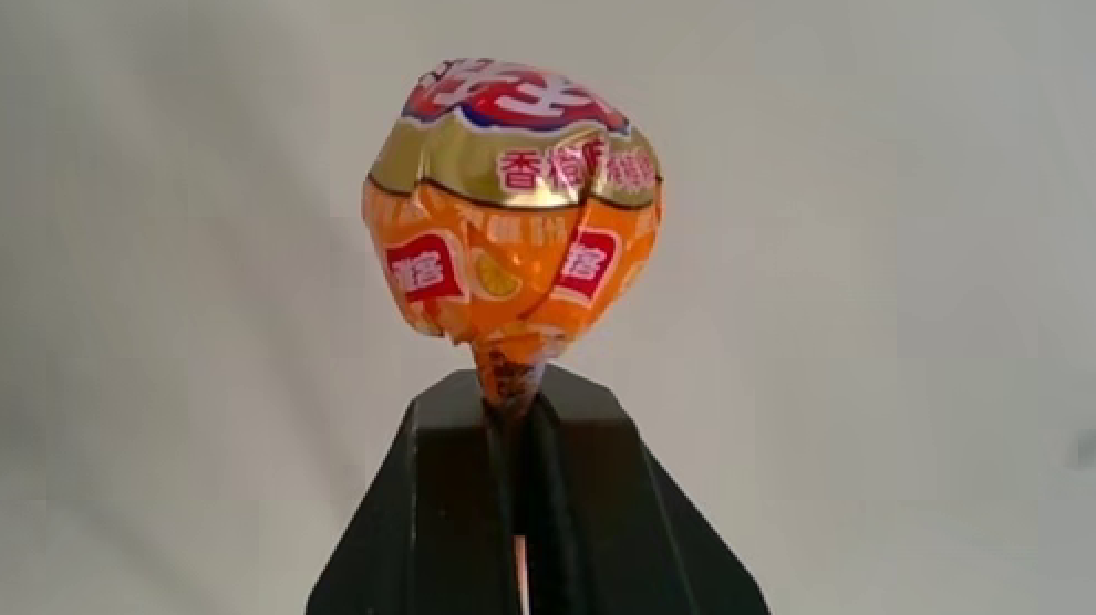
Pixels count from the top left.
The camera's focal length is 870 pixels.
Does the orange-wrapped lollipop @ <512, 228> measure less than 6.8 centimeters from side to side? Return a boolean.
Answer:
true
